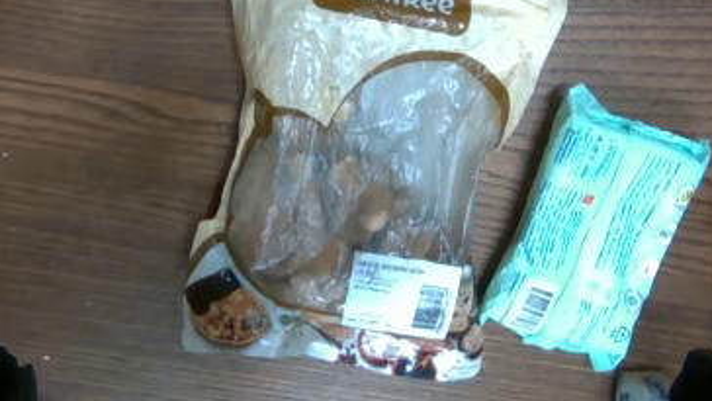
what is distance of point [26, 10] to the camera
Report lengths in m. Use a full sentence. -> From the look of it, point [26, 10] is 0.293 meters from the camera.
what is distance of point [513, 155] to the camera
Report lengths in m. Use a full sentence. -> From the look of it, point [513, 155] is 0.322 meters from the camera.
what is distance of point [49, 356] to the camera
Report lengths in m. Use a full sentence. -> From the look of it, point [49, 356] is 0.325 meters from the camera.
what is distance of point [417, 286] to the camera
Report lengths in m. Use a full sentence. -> From the look of it, point [417, 286] is 0.291 meters from the camera.
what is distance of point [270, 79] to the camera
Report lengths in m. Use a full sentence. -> From the look of it, point [270, 79] is 0.274 meters from the camera.
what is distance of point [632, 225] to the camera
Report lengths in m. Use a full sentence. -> From the look of it, point [632, 225] is 0.306 meters from the camera.
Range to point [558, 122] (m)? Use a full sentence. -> Point [558, 122] is at a depth of 0.302 meters.
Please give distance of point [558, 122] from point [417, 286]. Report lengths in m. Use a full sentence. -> As the crow flies, point [558, 122] to point [417, 286] is 0.102 meters.
